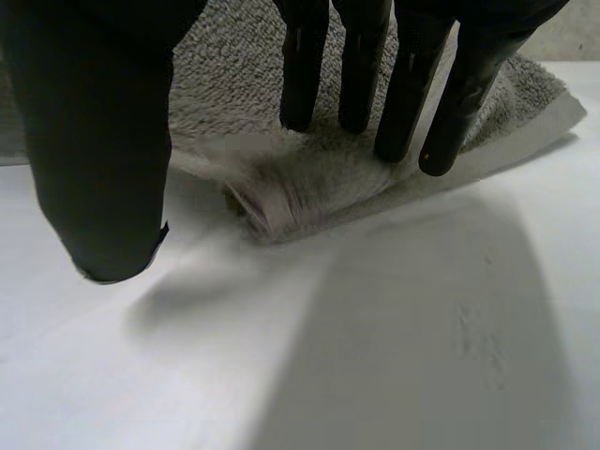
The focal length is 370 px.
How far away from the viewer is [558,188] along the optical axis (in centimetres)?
16.2

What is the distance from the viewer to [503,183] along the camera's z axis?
0.165 meters

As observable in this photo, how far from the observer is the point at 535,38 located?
0.506 meters

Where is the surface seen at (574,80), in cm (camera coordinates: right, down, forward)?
(28.5, -14.6, 37.6)

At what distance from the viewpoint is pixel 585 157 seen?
18.6 cm

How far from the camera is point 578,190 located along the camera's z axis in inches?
6.31

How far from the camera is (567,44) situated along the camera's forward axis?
19.52 inches

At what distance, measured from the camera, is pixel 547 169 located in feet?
0.574

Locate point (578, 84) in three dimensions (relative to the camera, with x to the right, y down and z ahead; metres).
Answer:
(0.270, -0.131, 0.350)

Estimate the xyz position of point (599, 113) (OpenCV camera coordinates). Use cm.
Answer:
(20.5, -7.3, 24.8)

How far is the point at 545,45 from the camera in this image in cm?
50.5

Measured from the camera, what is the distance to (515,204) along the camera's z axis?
15.2cm
